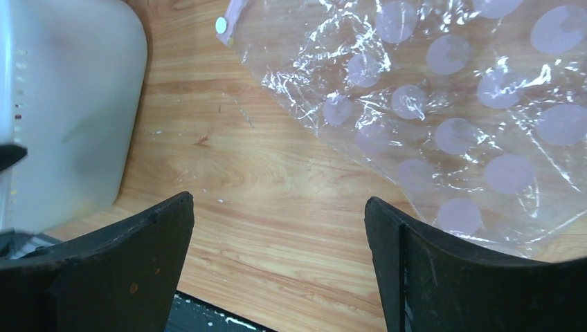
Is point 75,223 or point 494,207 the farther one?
point 75,223

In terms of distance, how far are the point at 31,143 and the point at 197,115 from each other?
6.61 inches

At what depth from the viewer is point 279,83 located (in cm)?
28.6

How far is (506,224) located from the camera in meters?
0.213

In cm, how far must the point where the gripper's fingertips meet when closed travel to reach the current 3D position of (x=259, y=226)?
17.9

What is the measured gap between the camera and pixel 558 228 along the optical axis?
0.654 feet

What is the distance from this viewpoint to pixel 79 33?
298 mm

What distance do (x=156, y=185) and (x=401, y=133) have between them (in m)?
0.312

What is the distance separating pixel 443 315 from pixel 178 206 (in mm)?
105

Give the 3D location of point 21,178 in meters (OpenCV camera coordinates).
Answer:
(-0.285, 0.015, 0.312)

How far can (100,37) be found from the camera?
1.036 feet

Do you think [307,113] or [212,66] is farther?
[212,66]

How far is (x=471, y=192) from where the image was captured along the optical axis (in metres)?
0.221

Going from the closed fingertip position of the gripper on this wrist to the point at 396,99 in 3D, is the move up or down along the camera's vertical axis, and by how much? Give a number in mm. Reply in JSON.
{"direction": "up", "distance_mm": 70}

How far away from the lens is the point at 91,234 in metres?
0.094

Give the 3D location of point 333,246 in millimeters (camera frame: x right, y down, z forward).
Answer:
(40, 78, 281)

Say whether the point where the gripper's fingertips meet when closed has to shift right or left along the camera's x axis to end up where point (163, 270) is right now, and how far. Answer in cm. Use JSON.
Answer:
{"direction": "left", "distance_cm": 4.2}

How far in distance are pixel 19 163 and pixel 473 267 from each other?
40.0 centimetres

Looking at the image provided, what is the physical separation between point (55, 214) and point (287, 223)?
0.976ft

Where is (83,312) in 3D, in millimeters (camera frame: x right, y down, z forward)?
(-49, 35, 70)

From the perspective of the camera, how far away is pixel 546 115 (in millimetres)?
195

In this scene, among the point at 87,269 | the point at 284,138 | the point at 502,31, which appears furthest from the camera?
the point at 284,138

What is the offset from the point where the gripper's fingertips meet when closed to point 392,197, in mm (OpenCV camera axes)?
(92, 10, 100)

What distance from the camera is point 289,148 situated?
29.0cm

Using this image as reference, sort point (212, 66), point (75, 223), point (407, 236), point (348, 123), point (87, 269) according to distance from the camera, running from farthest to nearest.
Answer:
point (75, 223)
point (212, 66)
point (348, 123)
point (407, 236)
point (87, 269)

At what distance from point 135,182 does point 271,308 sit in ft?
0.827

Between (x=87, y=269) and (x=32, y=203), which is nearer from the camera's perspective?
(x=87, y=269)
